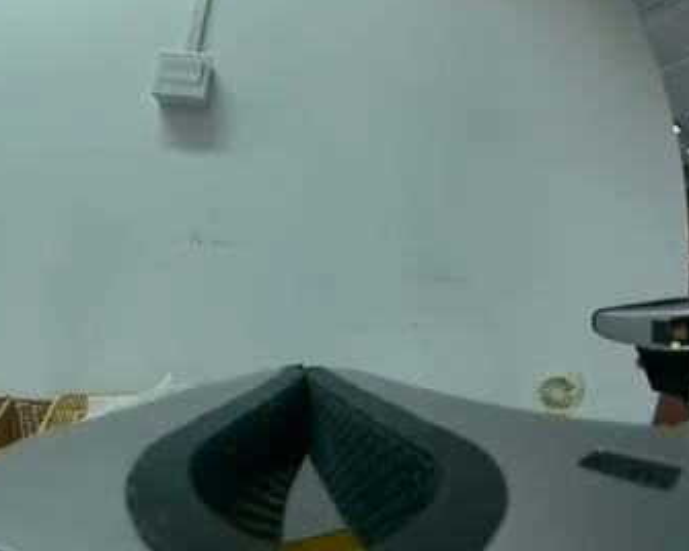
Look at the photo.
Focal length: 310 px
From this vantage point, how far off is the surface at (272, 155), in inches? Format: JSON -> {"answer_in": 19.0}
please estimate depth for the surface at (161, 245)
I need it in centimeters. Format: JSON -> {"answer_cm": 44.2}
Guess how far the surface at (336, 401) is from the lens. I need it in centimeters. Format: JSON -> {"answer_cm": 9.7}
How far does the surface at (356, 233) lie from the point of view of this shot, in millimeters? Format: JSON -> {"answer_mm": 538}
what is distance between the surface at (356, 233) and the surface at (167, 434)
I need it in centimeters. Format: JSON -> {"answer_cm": 48.8}
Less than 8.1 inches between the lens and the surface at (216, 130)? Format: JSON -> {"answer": false}
